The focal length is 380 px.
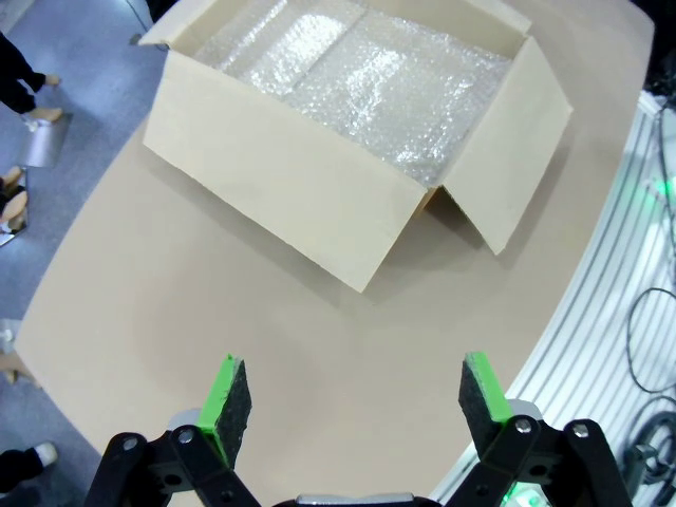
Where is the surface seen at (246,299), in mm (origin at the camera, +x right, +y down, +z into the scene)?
(-106, 46, 434)

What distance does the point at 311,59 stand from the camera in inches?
18.07

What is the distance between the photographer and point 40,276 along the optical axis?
1.400 meters

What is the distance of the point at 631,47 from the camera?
47.3 centimetres

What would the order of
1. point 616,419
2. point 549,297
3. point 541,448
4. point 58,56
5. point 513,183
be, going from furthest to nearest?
1. point 58,56
2. point 616,419
3. point 549,297
4. point 513,183
5. point 541,448

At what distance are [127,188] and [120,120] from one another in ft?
4.489

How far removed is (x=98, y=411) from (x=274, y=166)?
1.305ft

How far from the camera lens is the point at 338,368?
1.374 feet

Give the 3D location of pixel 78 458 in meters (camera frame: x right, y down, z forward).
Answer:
(-1.143, 0.880, 1.245)

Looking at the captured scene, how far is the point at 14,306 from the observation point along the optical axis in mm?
1386

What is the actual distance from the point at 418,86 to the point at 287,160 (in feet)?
0.687

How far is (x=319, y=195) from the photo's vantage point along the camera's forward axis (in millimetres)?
379

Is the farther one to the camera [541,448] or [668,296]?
[668,296]

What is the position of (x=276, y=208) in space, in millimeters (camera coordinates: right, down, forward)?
(-66, -54, 403)

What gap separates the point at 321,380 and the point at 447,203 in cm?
25.4

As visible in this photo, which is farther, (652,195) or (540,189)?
(652,195)

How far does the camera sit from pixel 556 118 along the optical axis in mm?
401

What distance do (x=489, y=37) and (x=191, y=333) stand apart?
1.733 feet

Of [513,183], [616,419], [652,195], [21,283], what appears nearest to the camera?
[513,183]

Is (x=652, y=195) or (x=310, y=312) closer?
(x=310, y=312)

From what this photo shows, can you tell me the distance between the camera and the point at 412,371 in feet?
1.362

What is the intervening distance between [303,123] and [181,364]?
311 mm

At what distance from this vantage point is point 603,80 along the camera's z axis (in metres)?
0.462
